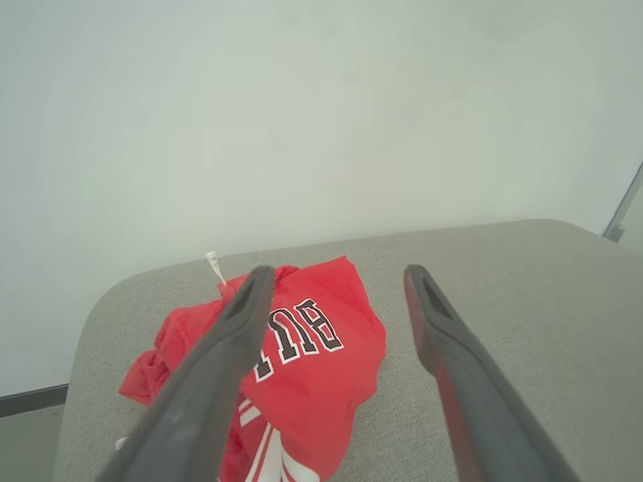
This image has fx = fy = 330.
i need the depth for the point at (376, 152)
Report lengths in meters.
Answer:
around 0.595 meters
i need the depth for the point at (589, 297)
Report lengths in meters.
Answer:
around 0.434 meters
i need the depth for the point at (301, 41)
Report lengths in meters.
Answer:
around 0.481 meters
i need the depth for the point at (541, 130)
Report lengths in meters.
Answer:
around 0.665 meters
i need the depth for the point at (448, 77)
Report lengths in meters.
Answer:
around 0.556 meters
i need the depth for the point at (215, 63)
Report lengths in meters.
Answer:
around 0.470 meters
